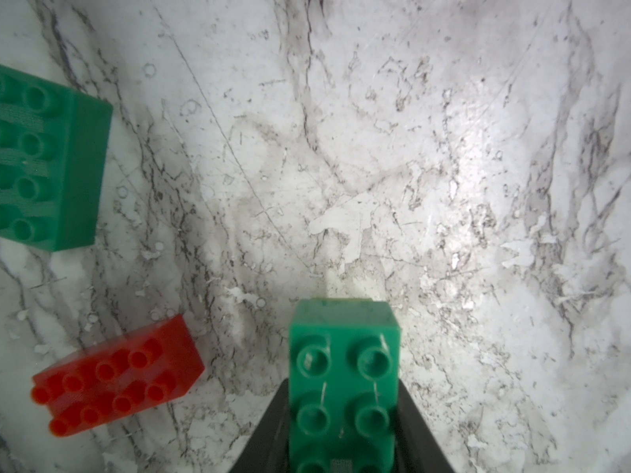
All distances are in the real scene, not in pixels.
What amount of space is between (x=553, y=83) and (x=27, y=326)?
26.5 centimetres

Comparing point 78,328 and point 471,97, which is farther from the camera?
point 78,328

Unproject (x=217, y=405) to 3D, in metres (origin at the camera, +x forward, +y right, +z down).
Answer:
(0.139, -0.050, 0.081)

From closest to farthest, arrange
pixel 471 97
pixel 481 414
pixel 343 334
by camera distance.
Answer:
1. pixel 343 334
2. pixel 471 97
3. pixel 481 414

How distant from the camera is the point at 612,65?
0.351 feet

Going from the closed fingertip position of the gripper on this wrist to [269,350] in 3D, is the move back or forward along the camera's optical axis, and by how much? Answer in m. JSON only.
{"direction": "forward", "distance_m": 0.039}

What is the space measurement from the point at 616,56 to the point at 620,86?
0.01 meters

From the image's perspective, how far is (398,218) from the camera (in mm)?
121

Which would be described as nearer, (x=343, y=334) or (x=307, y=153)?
(x=343, y=334)

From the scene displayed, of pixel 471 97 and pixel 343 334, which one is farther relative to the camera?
pixel 471 97

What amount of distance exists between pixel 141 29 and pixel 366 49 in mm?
93

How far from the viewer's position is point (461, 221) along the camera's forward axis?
0.12 metres

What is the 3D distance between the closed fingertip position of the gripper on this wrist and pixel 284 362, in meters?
0.05

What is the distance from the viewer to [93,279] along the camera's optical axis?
0.435 ft

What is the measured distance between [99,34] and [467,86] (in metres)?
0.15

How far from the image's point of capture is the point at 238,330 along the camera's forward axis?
0.435 ft

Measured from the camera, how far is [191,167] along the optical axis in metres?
0.12

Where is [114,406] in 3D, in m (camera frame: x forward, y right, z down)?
(0.118, -0.084, 0.067)

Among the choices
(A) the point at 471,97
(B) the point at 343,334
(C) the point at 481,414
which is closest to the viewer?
(B) the point at 343,334

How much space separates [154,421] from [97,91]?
5.82 inches

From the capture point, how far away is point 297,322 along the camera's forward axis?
2.92 inches

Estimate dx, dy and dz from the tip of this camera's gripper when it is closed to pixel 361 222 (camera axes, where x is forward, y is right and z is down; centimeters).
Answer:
(2.8, 1.4, -5.8)

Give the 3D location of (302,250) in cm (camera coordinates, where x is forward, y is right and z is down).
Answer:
(12.6, -0.5, 0.7)

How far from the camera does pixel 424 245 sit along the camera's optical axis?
12.2cm

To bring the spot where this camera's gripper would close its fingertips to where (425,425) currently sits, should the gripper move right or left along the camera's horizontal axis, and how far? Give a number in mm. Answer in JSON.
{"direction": "right", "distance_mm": 21}

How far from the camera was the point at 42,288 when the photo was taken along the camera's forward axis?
13.4cm

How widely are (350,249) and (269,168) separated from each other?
5.1cm
